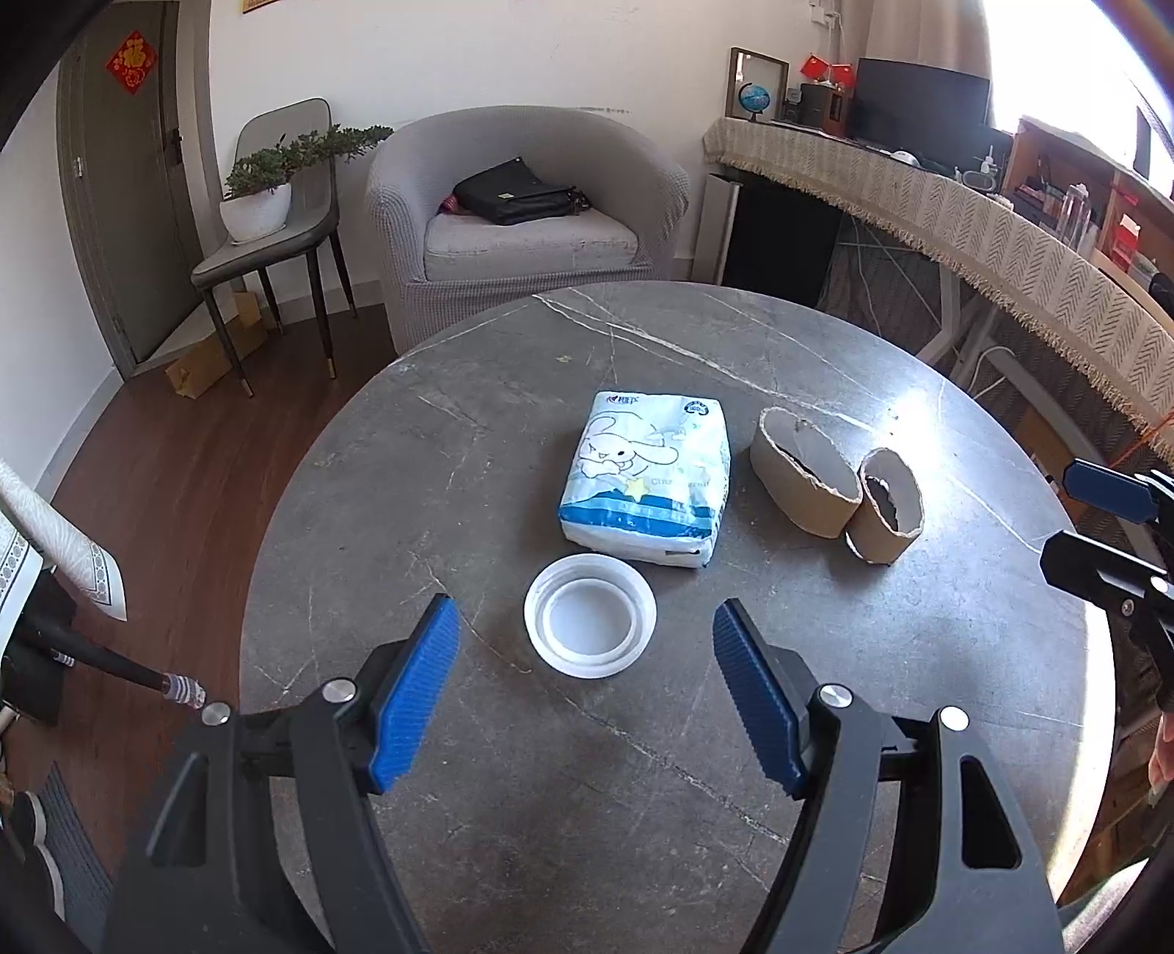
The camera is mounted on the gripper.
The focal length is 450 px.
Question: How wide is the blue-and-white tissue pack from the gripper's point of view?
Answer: Around 5.7 cm.

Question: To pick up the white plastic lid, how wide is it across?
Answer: Around 4.2 cm.

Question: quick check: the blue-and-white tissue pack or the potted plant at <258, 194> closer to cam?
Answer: The blue-and-white tissue pack.

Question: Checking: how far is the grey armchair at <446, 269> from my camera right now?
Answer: Around 84.0 cm.

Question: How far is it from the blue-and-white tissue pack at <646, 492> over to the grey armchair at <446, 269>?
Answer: Around 88.1 cm.

